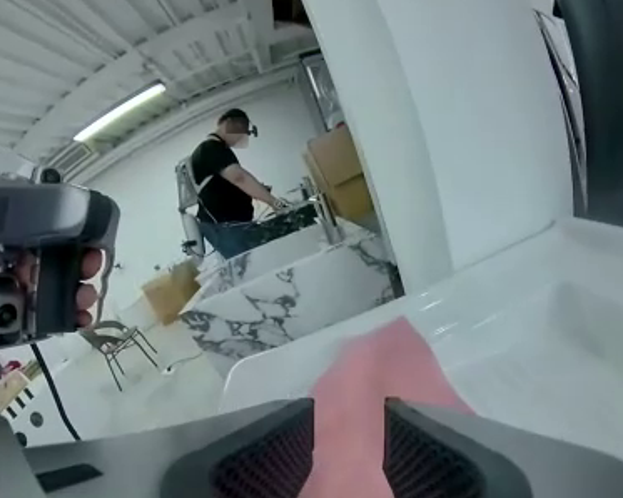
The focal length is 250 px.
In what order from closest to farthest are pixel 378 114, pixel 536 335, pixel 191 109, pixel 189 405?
1. pixel 536 335
2. pixel 378 114
3. pixel 189 405
4. pixel 191 109

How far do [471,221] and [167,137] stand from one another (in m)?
4.13

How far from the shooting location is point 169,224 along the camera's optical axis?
354.3 cm

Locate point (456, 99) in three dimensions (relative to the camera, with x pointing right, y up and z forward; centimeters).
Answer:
(14.7, 16.3, 22.3)

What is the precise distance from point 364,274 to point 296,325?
0.19 m

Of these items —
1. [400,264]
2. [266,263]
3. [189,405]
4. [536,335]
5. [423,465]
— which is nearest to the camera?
[423,465]

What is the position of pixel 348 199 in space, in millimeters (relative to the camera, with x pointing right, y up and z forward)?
(195, 269, 1354)

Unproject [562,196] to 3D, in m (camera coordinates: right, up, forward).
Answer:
(0.349, 0.087, 0.255)

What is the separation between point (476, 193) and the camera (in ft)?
0.81

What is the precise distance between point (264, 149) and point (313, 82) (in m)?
1.64

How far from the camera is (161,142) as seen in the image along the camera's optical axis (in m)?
3.36

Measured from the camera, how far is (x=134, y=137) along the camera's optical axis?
3.33 meters

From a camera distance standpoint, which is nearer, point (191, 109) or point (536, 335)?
point (536, 335)

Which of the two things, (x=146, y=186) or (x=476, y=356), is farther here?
(x=146, y=186)

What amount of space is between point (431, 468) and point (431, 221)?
0.877ft

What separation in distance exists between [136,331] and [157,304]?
3.182ft

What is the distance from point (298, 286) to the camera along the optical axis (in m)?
0.52

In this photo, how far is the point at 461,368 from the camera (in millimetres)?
192

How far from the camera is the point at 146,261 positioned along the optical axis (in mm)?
3630

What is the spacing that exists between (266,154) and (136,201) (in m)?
2.06

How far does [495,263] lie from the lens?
248 millimetres

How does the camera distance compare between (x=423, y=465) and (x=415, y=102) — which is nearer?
(x=423, y=465)

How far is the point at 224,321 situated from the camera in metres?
0.52
